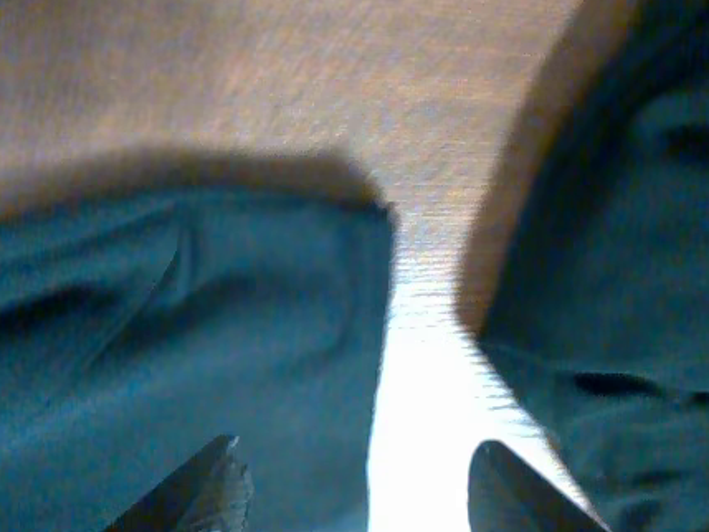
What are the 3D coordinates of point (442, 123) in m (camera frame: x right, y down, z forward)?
(0.029, -0.047, 0.178)

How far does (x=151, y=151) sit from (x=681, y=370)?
0.18 meters

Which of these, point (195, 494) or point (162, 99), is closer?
point (195, 494)

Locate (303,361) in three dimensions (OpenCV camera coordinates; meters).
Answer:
(-0.017, 0.032, 0.180)

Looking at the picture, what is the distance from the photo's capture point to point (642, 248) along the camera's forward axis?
165 millimetres

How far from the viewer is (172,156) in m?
0.16

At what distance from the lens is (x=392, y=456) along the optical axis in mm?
199

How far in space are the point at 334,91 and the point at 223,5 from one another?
39 millimetres

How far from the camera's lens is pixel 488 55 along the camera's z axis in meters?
0.18

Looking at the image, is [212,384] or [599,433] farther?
[599,433]

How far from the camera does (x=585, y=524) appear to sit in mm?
62

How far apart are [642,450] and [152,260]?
0.614ft

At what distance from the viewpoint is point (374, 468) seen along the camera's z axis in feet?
0.65

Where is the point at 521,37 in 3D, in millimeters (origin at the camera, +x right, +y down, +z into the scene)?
(56, -77, 180)

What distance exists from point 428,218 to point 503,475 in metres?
0.12

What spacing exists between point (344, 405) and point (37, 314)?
10.1cm

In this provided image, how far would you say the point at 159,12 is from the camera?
0.15 m

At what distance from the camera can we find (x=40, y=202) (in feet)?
0.49

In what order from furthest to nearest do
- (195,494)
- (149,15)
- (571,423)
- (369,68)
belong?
(571,423) > (369,68) > (149,15) > (195,494)

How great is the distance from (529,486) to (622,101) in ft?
0.48

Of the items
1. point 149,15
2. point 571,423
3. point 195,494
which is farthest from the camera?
point 571,423

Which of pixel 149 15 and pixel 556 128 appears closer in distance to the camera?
pixel 149 15

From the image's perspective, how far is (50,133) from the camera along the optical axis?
14.6 centimetres
